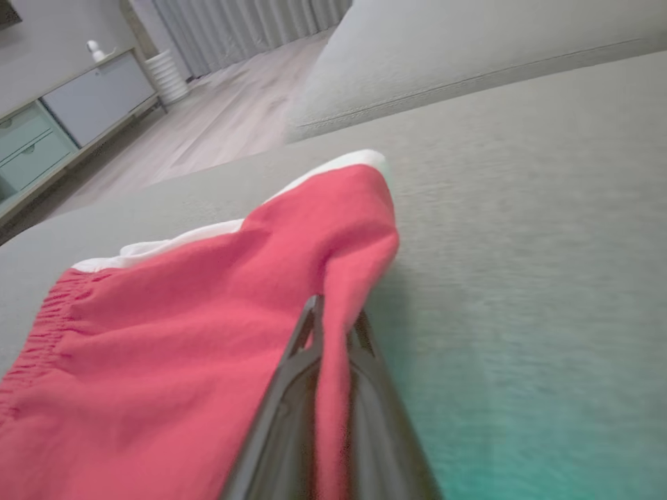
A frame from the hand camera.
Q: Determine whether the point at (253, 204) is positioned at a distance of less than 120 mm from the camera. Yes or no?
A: No
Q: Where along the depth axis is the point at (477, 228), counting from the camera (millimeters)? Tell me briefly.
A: Looking through the camera, the point at (477, 228) is about 158 mm away.
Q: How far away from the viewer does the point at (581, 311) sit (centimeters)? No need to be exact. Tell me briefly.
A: Measured from the camera, the point at (581, 311) is 12 cm away.
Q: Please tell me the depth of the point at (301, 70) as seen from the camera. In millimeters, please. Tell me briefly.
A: From the viewpoint of this photo, the point at (301, 70) is 2307 mm away.
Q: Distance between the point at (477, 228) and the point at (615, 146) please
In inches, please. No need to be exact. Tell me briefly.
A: The distance of the point at (477, 228) from the point at (615, 146) is about 3 in.
